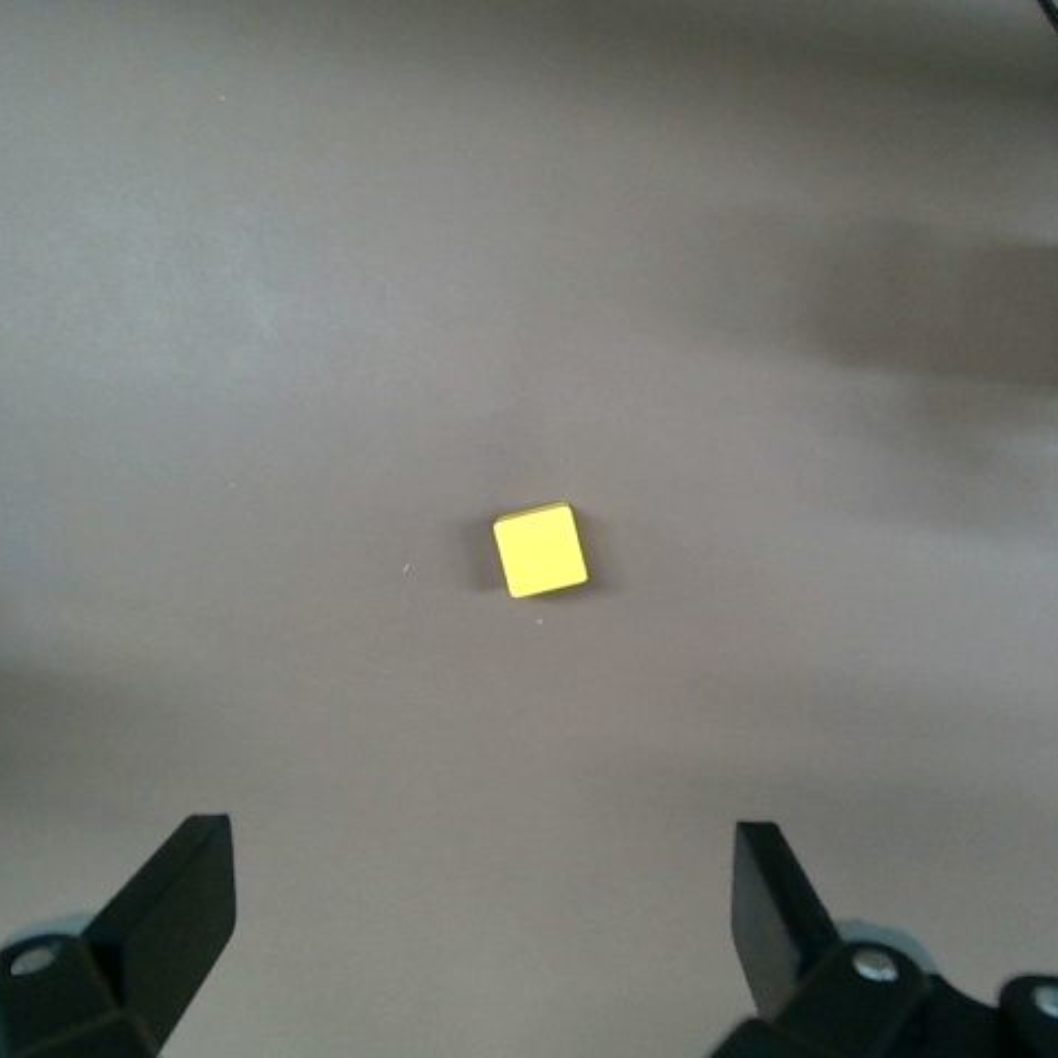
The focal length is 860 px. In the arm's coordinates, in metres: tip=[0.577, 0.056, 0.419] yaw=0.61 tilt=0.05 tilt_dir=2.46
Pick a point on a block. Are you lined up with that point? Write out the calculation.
Block: pixel (543, 552)
Spot straight below the gripper: (534, 588)
Gap right in the picture ≈ 0.007 m
Gap up in the picture ≈ 0.023 m
Picture right, in the arm's axes = (cos(yaw), sin(yaw)) = (cos(0.61), sin(0.61)) = (0.820, 0.573)
Picture up, in the arm's axes = (-sin(yaw), cos(yaw)) = (-0.573, 0.820)
Move = gap right × picture right + gap up × picture up = 0.007 × (0.820, 0.573) + 0.023 × (-0.573, 0.820) = (-0.007, 0.023) m
Goal = tip + move = (0.577, 0.056) + (-0.007, 0.023) = (0.570, 0.079) m
Length of the move = √((-0.007)² + 0.023²) = 0.024 m
Lined up (within 0.02 m)? 0.024 ≥ 0.02, so no
